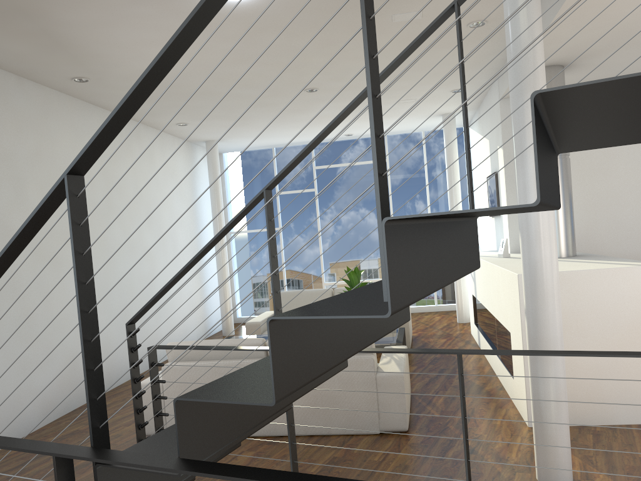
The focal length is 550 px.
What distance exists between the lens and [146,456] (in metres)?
1.17

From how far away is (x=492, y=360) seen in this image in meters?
4.30

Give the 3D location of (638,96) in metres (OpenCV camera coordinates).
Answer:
(0.52, -0.26, 0.91)

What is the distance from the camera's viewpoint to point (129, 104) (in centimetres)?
118

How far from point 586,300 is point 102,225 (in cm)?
374

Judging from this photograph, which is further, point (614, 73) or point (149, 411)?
point (614, 73)

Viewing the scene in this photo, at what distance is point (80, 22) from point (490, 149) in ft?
13.0

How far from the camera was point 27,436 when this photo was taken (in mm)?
3594

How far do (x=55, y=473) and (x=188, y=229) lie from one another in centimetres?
543

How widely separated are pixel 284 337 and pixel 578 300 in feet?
7.80

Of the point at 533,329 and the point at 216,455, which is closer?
the point at 216,455

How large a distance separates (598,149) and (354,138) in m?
3.51

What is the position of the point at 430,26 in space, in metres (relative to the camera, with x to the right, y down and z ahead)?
(0.35, -0.72, 1.74)

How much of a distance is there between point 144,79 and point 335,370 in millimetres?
1146

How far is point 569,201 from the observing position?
155 inches

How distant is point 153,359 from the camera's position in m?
2.50

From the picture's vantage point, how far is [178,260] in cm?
616

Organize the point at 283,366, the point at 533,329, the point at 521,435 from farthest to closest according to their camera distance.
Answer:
1. the point at 521,435
2. the point at 533,329
3. the point at 283,366

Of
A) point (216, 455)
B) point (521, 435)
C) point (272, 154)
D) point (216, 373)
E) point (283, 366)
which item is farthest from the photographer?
point (272, 154)

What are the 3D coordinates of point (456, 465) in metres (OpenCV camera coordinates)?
(0.65, 1.00, 2.64)

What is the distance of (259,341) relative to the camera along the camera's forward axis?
10.7 ft

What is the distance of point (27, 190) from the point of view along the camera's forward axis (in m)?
3.81

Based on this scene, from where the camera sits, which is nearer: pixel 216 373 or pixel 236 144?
pixel 216 373
